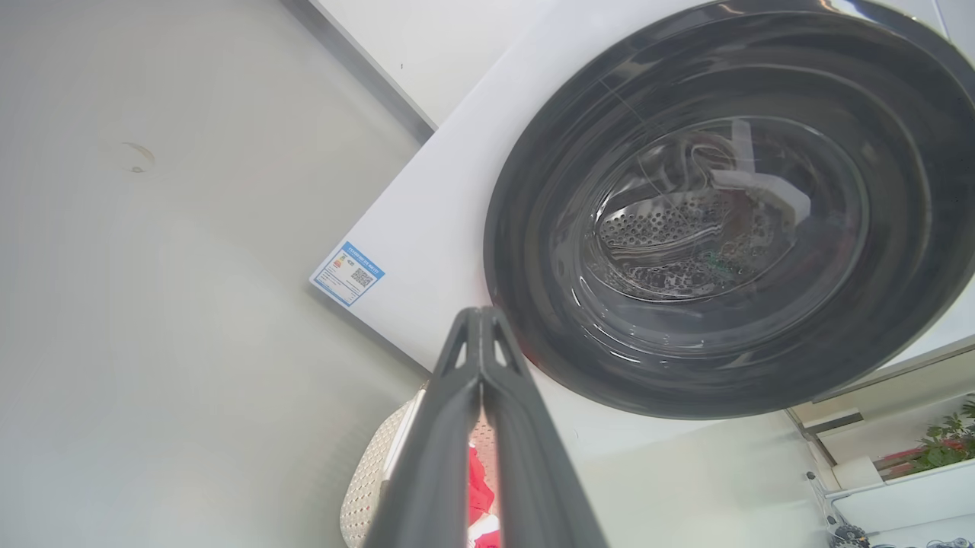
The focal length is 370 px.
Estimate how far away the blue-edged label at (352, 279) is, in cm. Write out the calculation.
True size: about 6.8 cm
Endpoints: (330, 259), (365, 291)
Apparent size = sqrt((365 - 330)^2 + (291 - 259)^2) = 47 px
Distance = focal length * true size / apparent size = 370 * 6.8 / 47 = 53.5 cm
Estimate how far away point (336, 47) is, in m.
1.024
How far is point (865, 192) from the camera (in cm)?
32.8
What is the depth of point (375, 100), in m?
1.060
